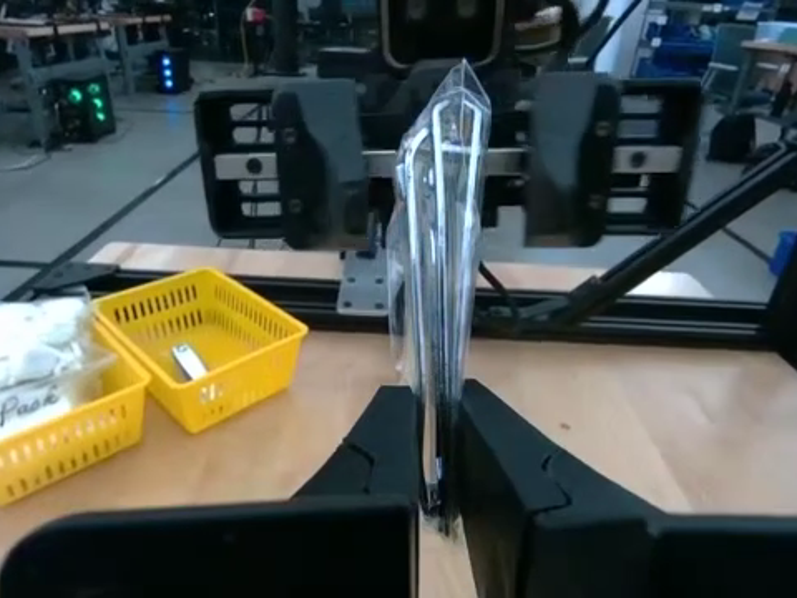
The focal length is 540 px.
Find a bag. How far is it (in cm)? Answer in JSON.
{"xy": [731, 148], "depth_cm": 427.2}
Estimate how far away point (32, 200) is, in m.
3.10
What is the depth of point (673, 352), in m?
0.52
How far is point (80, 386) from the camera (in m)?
0.36
